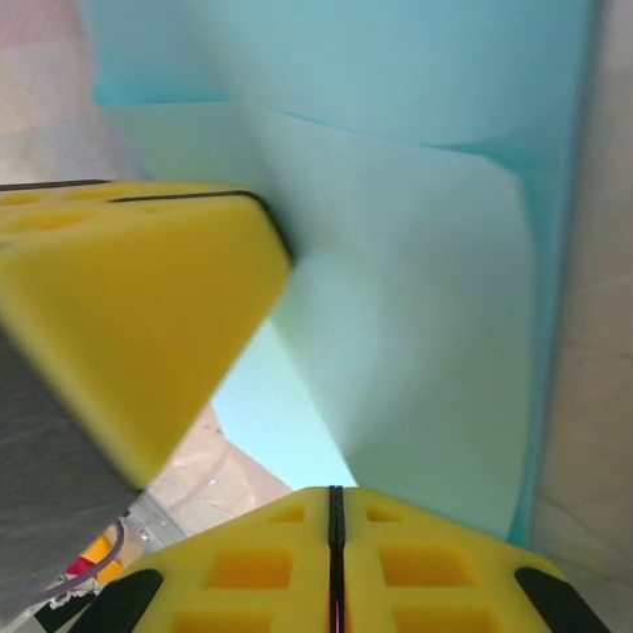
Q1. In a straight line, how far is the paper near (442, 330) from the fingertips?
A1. Approximately 4cm.

